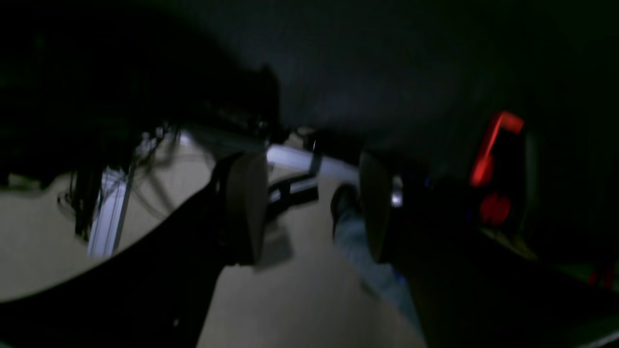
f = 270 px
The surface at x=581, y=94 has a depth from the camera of 25.1 cm.
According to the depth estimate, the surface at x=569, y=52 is 23.0 cm from the camera.
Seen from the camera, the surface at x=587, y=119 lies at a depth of 26.6 cm.
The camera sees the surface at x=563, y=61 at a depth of 23.0 cm.
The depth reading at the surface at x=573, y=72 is 23.8 cm.
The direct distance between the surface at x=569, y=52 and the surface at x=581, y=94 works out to 4.9 cm.
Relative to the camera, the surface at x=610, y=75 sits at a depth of 25.8 cm.
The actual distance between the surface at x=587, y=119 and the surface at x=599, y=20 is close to 9.2 cm.
